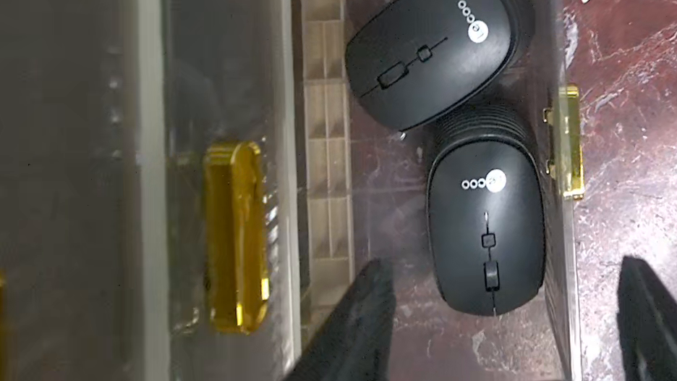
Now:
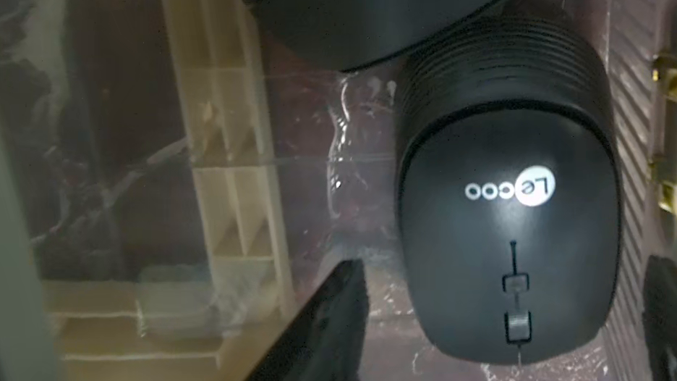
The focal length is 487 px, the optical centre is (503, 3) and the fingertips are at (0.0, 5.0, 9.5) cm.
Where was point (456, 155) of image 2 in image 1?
[457, 164]
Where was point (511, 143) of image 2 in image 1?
[484, 157]
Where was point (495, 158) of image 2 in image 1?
[476, 165]
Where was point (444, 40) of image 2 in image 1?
[450, 113]
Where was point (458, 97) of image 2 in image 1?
[457, 138]
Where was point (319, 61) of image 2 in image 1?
[390, 124]
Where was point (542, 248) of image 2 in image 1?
[501, 217]
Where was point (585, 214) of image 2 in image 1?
[524, 199]
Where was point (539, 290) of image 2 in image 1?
[502, 246]
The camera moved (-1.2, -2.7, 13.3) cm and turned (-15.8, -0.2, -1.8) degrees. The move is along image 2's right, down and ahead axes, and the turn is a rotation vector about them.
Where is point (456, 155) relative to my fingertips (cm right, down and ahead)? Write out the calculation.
Match in image 1: (457, 164)
Lens distortion: small, but non-square pixels can throw off triangulation
Estimated depth ≈ 11.1 cm
Right of the camera ≈ -1.1 cm
Down from the camera ≈ 3.2 cm
Offset = (right, down, depth) - fingertips = (-1.1, 3.2, 11.1) - (0.0, 5.0, 9.5) = (-1.1, -1.8, 1.6) cm
Would closing now pinch that exact spot? no
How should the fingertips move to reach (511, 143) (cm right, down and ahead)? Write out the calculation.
Match in image 1: (484, 157)
Lens distortion: small, but non-square pixels can throw off triangulation
Estimated depth ≈ 11.0 cm
Right of the camera ≈ 0.2 cm
Down from the camera ≈ 3.0 cm
Offset = (right, down, depth) - fingertips = (0.2, 3.0, 11.0) - (0.0, 5.0, 9.5) = (0.2, -2.0, 1.5) cm
Would closing now pinch that exact spot? no
